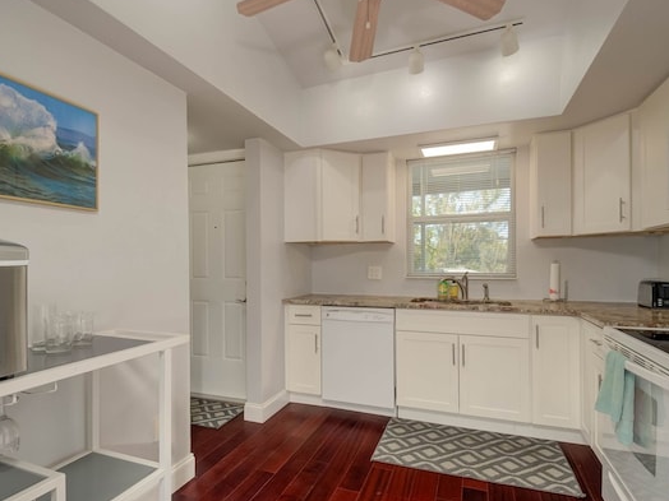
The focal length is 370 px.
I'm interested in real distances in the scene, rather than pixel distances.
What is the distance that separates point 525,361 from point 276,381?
1.91 m

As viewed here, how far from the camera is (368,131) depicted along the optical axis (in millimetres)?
2914

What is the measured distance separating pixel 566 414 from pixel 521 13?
8.67ft

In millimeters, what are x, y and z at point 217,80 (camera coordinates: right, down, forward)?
(-676, -978, 2068)

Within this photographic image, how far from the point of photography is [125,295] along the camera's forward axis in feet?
5.66

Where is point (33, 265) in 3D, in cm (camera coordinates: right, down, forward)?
(-113, 6, 133)

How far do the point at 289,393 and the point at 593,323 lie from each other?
2332 millimetres

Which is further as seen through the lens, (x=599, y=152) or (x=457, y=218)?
(x=457, y=218)

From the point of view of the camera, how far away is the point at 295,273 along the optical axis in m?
3.48

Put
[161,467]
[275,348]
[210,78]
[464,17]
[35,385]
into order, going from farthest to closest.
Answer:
[275,348]
[464,17]
[210,78]
[161,467]
[35,385]

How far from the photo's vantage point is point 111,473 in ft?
4.52

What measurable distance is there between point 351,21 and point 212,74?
3.63 feet

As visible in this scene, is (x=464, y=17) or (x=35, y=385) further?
(x=464, y=17)

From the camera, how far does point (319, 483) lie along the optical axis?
209 cm

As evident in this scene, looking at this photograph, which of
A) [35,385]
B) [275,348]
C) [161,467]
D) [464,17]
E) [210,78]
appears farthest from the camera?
[275,348]

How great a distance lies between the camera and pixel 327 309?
312cm

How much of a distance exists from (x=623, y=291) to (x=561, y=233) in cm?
70

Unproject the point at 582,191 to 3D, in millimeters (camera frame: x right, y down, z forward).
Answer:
(1772, -423, 2723)

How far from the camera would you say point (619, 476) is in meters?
1.79

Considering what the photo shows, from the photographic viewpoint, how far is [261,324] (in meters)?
2.91

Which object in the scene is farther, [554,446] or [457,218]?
[457,218]

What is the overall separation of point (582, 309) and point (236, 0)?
3054mm

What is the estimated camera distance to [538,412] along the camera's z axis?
262 centimetres
